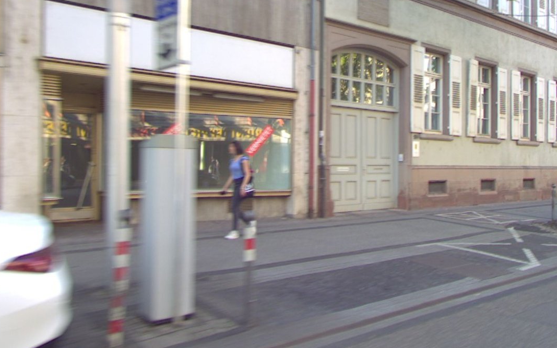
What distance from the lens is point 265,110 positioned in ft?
37.2

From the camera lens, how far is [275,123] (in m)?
12.1

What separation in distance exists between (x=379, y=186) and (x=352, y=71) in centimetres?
399

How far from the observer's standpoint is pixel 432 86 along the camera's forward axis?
15219mm

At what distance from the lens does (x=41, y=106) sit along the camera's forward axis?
8327 millimetres

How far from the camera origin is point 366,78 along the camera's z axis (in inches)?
535

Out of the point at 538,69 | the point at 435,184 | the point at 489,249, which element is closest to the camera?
the point at 489,249

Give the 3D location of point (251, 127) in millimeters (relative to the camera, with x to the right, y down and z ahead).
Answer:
(-661, -1123, 12904)

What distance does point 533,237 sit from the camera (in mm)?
10250

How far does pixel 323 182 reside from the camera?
39.3ft

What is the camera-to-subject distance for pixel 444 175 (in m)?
15.3

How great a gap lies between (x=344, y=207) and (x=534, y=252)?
509 centimetres

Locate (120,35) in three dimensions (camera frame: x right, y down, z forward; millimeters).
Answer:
(-1754, -1494, 5770)

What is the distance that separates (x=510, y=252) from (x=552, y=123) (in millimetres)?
13093

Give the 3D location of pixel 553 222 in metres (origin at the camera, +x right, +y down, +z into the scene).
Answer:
(6.20, 1.05, 11.60)

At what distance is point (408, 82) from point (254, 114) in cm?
526

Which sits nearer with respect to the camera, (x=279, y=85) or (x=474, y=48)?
(x=279, y=85)

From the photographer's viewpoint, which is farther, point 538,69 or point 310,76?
point 538,69

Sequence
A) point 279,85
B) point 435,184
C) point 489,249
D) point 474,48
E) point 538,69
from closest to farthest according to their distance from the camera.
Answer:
point 489,249
point 279,85
point 435,184
point 474,48
point 538,69

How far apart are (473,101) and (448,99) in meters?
1.21

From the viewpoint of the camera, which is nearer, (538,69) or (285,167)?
(285,167)

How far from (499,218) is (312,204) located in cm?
462

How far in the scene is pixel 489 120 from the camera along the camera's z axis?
17.5 m
